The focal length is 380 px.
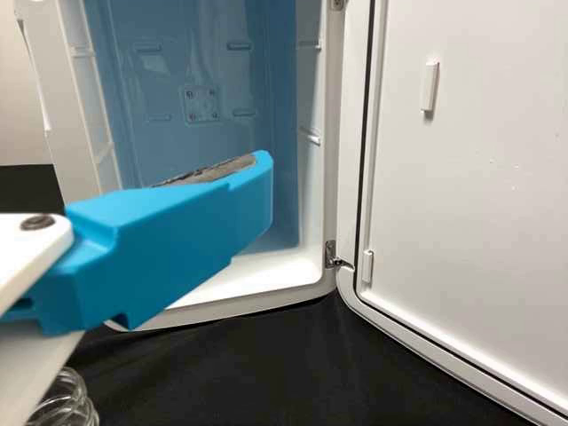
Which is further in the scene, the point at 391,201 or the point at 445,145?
the point at 391,201

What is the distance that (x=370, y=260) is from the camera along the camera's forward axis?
0.38 m

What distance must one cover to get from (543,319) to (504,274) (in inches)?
1.46

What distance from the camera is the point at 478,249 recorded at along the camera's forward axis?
29.5 cm

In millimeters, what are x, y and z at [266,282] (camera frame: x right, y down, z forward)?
(-16, 79, 438)

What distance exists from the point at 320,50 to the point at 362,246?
19.1 cm

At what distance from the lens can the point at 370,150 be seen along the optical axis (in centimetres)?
34.8

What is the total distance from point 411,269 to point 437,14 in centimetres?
20.4

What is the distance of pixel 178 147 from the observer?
55.0 cm

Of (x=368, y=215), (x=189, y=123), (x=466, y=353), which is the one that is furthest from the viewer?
(x=189, y=123)

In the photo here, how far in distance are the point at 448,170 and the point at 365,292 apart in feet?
0.52

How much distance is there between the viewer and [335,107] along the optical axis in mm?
367

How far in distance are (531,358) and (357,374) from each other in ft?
0.45

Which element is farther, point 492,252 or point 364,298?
point 364,298

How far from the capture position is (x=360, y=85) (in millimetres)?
338

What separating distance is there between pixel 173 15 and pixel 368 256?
38.3 centimetres

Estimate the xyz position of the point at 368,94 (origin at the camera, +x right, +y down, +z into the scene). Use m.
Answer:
(0.076, -0.103, 0.334)

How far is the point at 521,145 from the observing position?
0.25 m

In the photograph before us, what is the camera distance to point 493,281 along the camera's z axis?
0.29 m

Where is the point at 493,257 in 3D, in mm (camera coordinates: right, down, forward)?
(157, 33, 288)

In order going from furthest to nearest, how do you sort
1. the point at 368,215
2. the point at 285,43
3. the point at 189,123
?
the point at 189,123 > the point at 285,43 > the point at 368,215

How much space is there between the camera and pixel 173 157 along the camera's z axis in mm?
553

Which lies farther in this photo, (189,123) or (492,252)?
(189,123)
